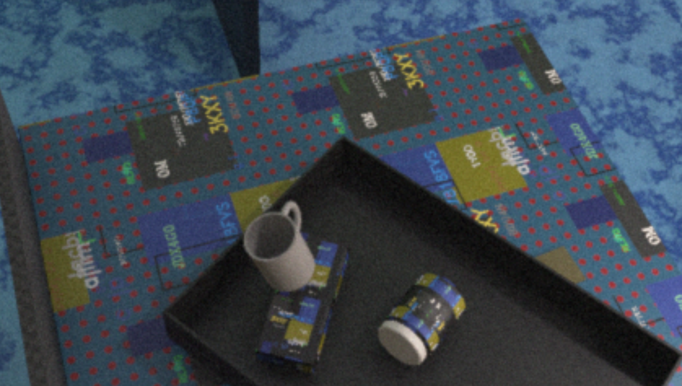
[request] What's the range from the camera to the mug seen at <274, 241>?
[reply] 4 feet
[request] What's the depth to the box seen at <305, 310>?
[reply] 4 feet
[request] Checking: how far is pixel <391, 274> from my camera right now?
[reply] 5 feet
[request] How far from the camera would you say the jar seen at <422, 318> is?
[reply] 4 feet
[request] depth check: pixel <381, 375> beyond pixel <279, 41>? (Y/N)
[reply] N
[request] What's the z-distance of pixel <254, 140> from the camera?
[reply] 5 feet
